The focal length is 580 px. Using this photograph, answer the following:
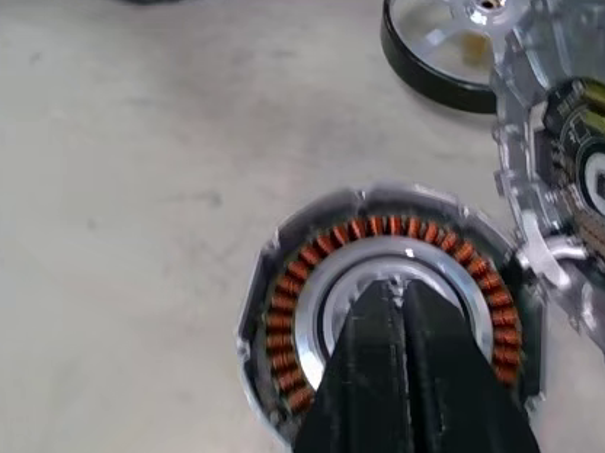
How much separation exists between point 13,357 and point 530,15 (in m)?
0.19

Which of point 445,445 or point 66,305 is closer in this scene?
point 445,445

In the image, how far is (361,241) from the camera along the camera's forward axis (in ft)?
0.60

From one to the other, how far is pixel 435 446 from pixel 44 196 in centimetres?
20.1

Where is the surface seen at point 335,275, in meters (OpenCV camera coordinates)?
(0.010, 0.015, 0.177)

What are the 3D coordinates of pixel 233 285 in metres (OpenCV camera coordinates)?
(-0.024, 0.021, 0.205)

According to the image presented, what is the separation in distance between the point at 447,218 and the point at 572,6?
0.08m

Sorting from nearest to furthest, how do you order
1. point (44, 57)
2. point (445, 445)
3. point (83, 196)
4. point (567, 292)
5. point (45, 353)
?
point (445, 445) < point (567, 292) < point (45, 353) < point (83, 196) < point (44, 57)

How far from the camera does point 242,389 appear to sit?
187 millimetres

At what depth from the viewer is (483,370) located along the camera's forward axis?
73 mm

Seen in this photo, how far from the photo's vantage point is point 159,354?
0.19 metres

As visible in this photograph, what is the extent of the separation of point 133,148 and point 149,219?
36 mm

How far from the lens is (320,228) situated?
0.19 m

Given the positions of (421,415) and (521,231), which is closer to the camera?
(421,415)

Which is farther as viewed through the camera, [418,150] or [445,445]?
[418,150]

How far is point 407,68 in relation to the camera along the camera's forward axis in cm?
22.7

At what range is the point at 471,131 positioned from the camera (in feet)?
0.78

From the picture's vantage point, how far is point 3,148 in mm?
238

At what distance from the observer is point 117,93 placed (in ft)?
0.83

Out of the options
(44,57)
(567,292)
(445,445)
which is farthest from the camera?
(44,57)

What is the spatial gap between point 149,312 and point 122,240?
0.03 m

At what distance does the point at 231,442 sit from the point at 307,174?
0.337 feet

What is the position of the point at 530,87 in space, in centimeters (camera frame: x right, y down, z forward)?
(6.0, -3.6, 14.7)
